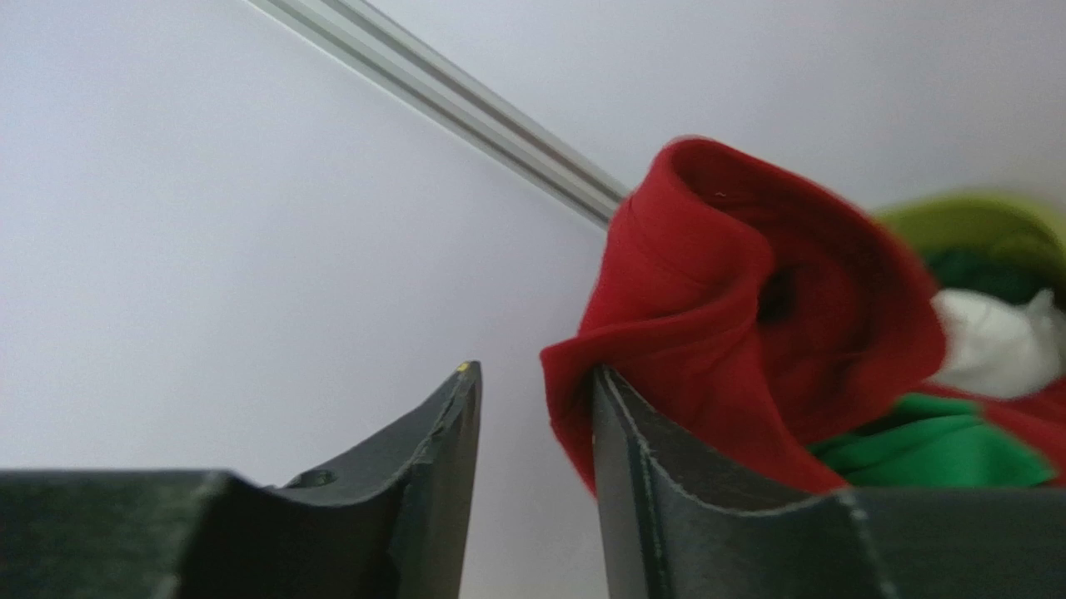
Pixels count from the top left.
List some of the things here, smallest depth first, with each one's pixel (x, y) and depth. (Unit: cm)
white cloth: [998, 349], 32.6 cm
green basket: [1021, 232], 33.9 cm
dark green cloth: [968, 269], 37.5 cm

